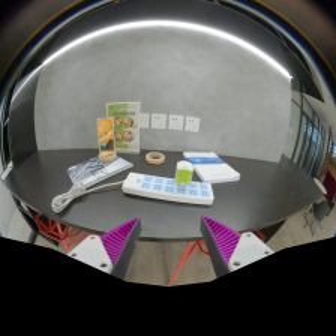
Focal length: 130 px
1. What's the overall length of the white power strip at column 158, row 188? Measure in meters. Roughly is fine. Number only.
0.32
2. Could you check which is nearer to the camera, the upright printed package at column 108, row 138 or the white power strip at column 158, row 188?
white power strip
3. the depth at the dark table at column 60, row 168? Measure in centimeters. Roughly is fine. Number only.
55
